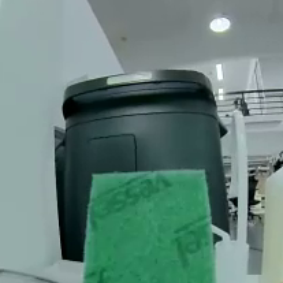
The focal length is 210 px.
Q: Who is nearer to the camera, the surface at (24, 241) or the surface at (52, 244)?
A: the surface at (24, 241)
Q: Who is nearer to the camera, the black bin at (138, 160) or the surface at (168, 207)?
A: the surface at (168, 207)
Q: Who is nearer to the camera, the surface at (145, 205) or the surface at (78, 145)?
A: the surface at (145, 205)
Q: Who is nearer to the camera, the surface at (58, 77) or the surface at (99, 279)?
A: the surface at (99, 279)
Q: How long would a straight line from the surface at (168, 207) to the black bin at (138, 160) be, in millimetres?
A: 501 mm
